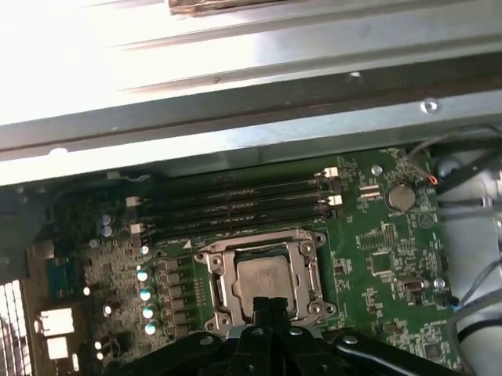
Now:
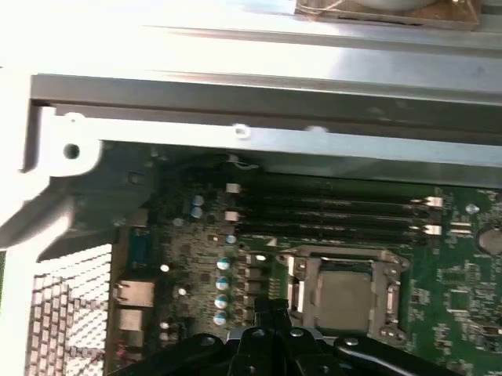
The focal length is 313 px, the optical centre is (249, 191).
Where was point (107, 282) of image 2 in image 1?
[23, 317]
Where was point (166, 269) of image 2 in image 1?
[88, 291]
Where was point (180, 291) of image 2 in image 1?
[106, 309]
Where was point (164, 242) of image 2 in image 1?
[85, 266]
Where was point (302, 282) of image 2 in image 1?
[221, 277]
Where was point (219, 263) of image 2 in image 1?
[139, 275]
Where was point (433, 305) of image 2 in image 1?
[357, 272]
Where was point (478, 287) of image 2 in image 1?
[399, 245]
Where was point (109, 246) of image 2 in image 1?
[16, 282]
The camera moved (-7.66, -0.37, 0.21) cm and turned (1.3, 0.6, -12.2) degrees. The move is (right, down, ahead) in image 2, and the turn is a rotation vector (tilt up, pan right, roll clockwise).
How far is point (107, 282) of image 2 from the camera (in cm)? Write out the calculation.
Same point in image 1: (23, 317)
Lens distortion: small
Corrected for the turn = (23, 317) rotated by (-1.3, -0.6, 12.2) degrees = (-6, 274)
Disparity in x = -6 - 107 = -113 px
Pixels from centre = -6 - 249 = -255 px
Depth = (focal length * move right - pixels from centre * move ahead) / disparity = (313 * (-7.66) - (-255) * 0.21) / (-113) = (-2397.58 - (-53.55)) / (-113) = -2344.03 / (-113) = 20.7 cm
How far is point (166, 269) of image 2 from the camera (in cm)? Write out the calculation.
Same point in image 1: (88, 291)
Lens distortion: small
Corrected for the turn = (88, 291) rotated by (-1.3, -0.6, 12.2) degrees = (64, 262)
Disparity in x = 64 - 166 = -102 px
Pixels from centre = 64 - 249 = -185 px
Depth = (focal length * move right - pixels from centre * move ahead) / disparity = (313 * (-7.66) - (-185) * 0.21) / (-102) = (-2397.58 - (-38.85)) / (-102) = -2358.73 / (-102) = 23.1 cm
